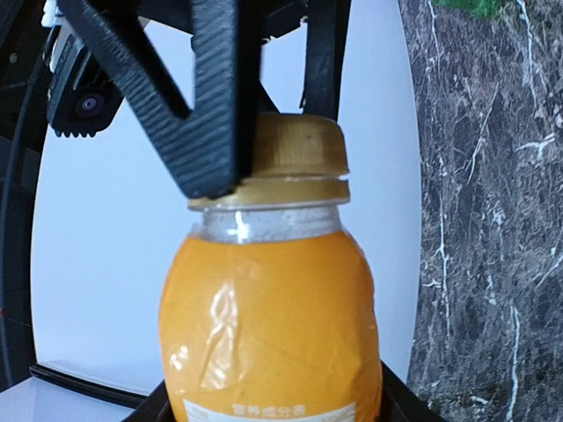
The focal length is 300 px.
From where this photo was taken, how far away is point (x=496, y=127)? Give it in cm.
Approx. 33.6 cm

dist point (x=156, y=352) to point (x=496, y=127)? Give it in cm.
Approx. 75.7 cm

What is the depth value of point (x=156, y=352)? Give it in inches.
Approx. 22.9 in

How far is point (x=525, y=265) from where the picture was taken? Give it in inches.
Approx. 10.8 in

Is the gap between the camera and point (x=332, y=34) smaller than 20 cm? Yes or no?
Yes

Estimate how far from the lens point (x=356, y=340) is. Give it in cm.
Approx. 5.8 cm

